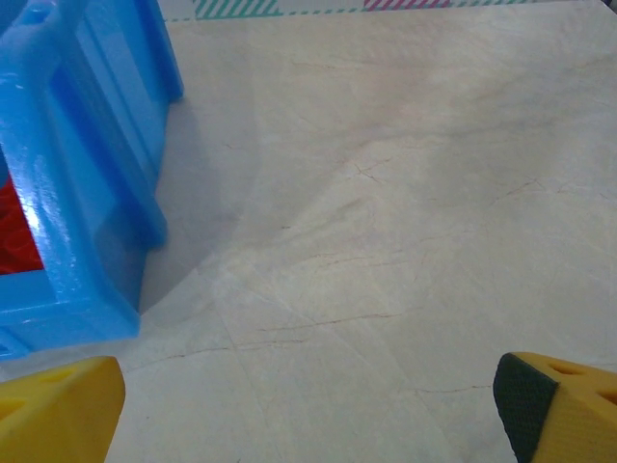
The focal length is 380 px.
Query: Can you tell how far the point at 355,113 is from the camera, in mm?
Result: Approx. 262 millimetres.
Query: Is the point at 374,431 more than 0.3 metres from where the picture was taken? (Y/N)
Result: N.
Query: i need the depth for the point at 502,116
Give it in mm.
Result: Approx. 252 millimetres.
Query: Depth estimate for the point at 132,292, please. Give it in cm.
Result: Approx. 17 centimetres.
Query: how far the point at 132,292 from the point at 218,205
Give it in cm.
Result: Approx. 7 centimetres.
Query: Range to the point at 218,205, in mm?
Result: Approx. 215 millimetres.
